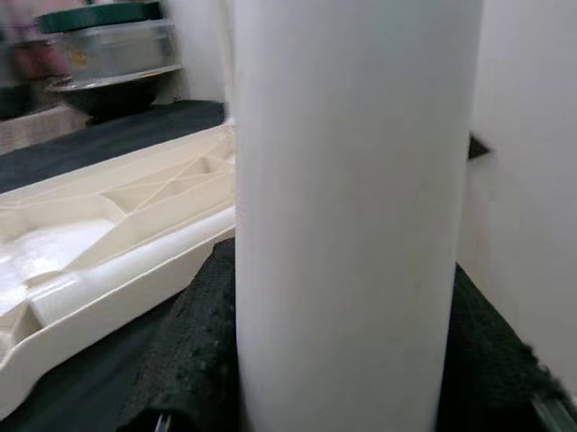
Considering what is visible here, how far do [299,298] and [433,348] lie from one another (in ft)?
0.080

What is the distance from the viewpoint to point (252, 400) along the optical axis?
0.061 m

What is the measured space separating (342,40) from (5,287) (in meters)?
0.342

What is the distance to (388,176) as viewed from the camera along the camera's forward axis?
0.059m

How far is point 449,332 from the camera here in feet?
0.209

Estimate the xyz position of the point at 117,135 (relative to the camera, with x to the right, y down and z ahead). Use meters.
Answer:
(-0.411, -0.186, 0.848)

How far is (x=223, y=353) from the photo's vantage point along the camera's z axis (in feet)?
0.193

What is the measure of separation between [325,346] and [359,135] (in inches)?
1.30

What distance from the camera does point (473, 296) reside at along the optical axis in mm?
67

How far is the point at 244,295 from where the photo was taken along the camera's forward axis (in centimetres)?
6.0

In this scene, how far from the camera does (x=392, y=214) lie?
0.058 meters

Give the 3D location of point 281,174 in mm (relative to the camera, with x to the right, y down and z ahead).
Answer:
(-2, -7, 59)

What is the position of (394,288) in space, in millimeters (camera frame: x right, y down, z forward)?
(15, 11, 56)

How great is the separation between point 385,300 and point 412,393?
1.7 centimetres

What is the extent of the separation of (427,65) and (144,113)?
1.007 m

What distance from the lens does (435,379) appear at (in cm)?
6.1

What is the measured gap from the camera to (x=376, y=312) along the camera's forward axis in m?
0.056
